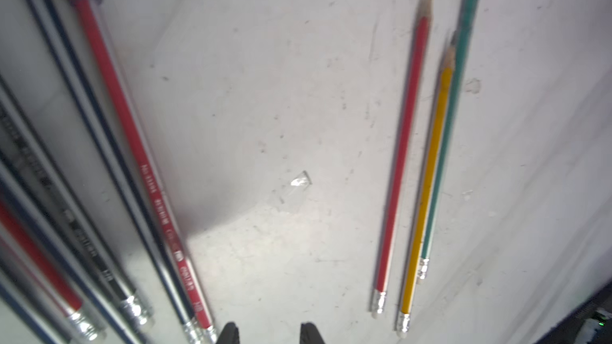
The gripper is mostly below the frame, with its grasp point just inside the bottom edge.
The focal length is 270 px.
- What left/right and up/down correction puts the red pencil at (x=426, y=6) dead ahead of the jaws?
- 8.1cm right / 10.3cm up
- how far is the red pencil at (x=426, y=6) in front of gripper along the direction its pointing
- About 10.7cm
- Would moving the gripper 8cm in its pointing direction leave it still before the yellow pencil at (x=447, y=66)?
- Yes
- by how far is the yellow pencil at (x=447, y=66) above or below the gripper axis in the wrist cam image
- 7.5cm up
